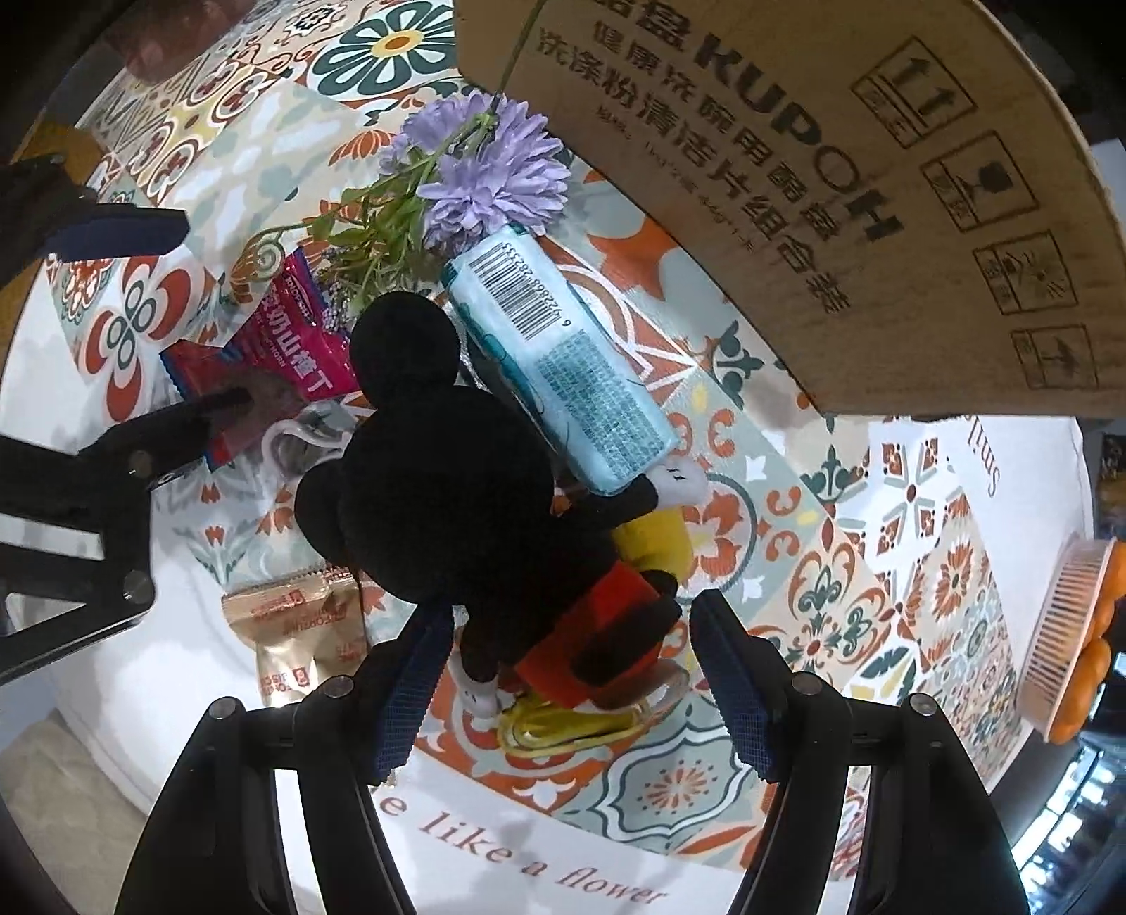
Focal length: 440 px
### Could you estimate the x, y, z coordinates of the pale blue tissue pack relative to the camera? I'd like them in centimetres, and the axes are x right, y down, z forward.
(-1.3, -4.4, 9.6)

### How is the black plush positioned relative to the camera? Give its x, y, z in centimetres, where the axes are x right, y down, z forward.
(-3.2, 0.4, 10.1)

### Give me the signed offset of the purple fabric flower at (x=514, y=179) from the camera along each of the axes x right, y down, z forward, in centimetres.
(-1.6, -9.0, 10.4)

